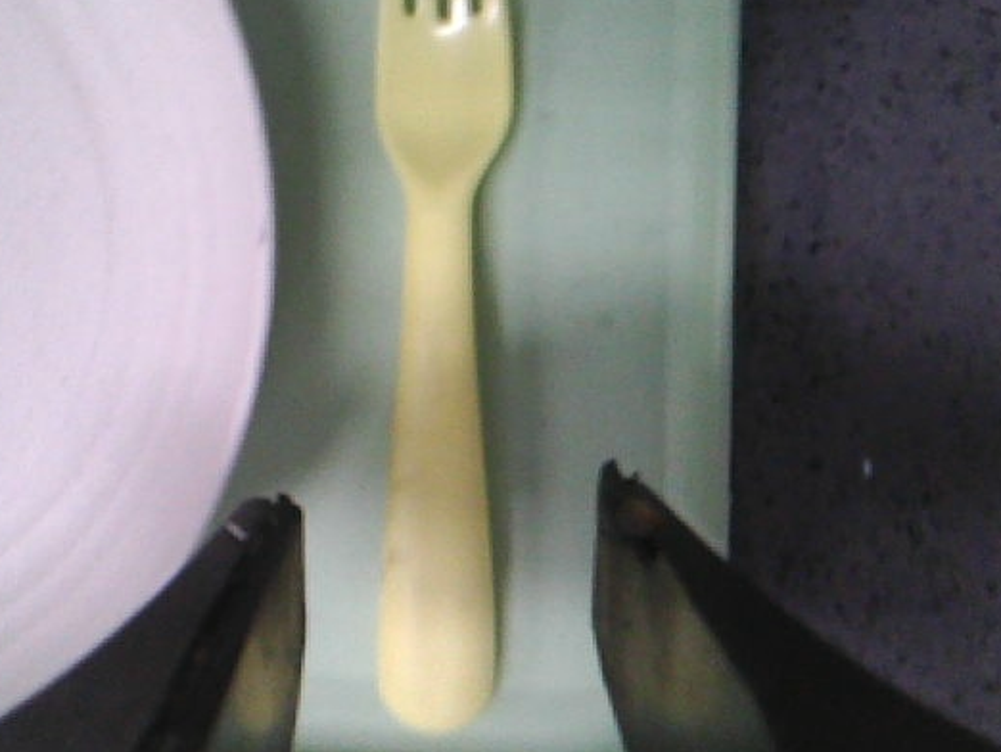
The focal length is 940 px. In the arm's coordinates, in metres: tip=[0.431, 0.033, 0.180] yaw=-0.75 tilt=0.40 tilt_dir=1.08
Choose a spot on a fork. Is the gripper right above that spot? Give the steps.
Fork: pixel (442, 47)
Spot straight below the gripper: (482, 484)
Offset right in the image ≈ -0.005 m
Offset up in the image ≈ 0.082 m
Image right, in the arm's axes = (cos(yaw), sin(yaw)) = (cos(-0.75), sin(-0.75)) = (0.732, -0.682)
Image up, in the arm's axes = (-sin(yaw), cos(yaw)) = (0.682, 0.732)
Move = offset right × image right + offset up × image up = -0.005 × (0.732, -0.682) + 0.082 × (0.682, 0.732) = (0.052, 0.063) m
New position = tip + move = (0.431, 0.033) + (0.052, 0.063) = (0.483, 0.096) m
Distance to move = √(0.052² + 0.063²) = 0.082 m
Lined up (within 0.02 m)? 0.082 ≥ 0.02, so no
